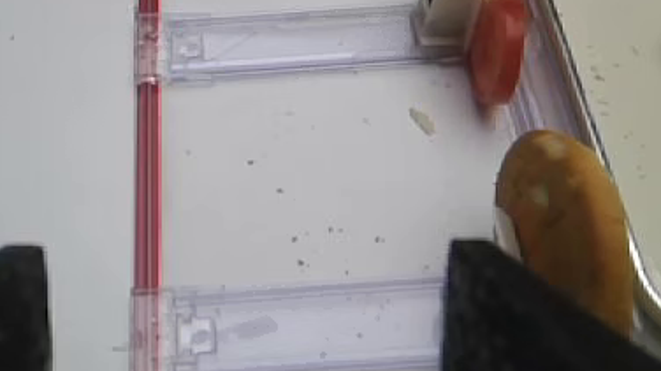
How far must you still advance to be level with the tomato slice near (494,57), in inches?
The forward distance from the fingertips along the tool axis to the tomato slice near (494,57) is 9.1 in.
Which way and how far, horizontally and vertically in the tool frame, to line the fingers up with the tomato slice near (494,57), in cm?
The sideways and vertical offset from the gripper's axis to the tomato slice near (494,57) is 10.5 cm to the right and 4.1 cm down.
